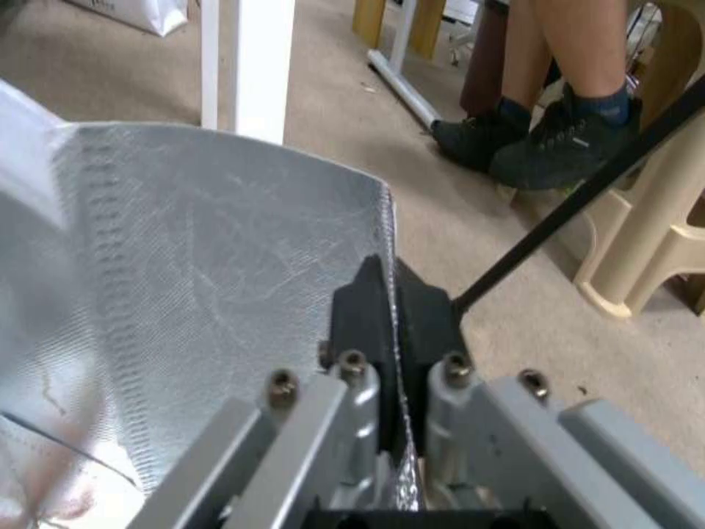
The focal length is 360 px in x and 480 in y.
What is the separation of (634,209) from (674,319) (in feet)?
0.721

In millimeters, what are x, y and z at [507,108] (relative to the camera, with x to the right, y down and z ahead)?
(406, -318, 951)

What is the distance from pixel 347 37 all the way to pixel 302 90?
707 mm

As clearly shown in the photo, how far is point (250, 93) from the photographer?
0.585 feet

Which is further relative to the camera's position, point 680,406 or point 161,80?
point 161,80

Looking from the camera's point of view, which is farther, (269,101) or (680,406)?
(680,406)

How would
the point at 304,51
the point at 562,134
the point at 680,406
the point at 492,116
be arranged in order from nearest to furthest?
the point at 680,406, the point at 562,134, the point at 492,116, the point at 304,51

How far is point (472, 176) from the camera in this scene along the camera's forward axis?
37.51 inches

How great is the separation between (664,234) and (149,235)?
81.9 centimetres

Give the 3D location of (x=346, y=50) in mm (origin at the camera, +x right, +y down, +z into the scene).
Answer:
(-35, -649, 1424)

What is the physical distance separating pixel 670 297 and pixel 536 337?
1.573 feet

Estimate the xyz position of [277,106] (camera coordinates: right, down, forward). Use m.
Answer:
(-0.041, -0.063, 0.188)

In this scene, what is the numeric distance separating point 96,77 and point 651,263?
115.4cm

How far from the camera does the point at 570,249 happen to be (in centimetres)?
80.3

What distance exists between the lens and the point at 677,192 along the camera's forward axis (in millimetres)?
624

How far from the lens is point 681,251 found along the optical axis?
25.72 inches

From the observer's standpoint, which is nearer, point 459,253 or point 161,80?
point 459,253

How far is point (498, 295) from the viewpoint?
1.975ft

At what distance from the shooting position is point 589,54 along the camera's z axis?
2.000 ft

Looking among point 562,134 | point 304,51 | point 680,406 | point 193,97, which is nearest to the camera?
point 680,406

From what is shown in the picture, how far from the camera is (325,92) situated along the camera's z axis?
1050mm

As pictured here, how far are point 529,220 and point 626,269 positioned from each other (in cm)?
23.3

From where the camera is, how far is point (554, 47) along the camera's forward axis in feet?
2.113
